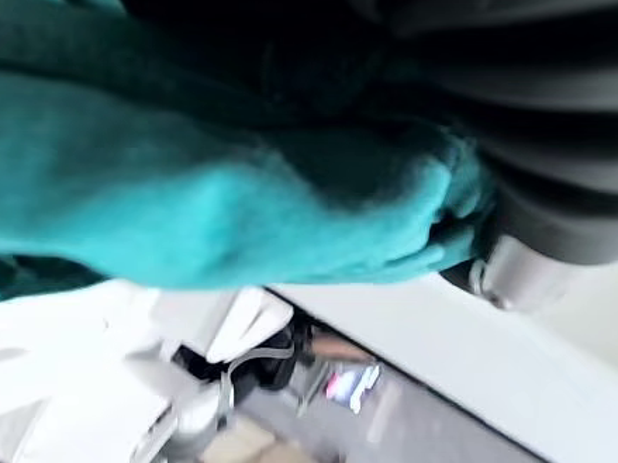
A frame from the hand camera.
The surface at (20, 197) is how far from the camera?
0.074 meters
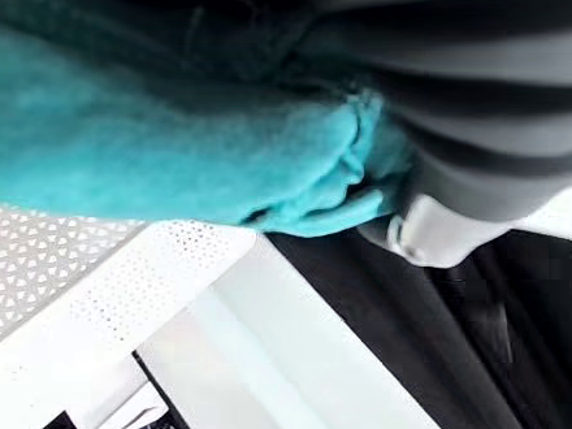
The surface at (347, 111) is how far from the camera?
0.081 meters
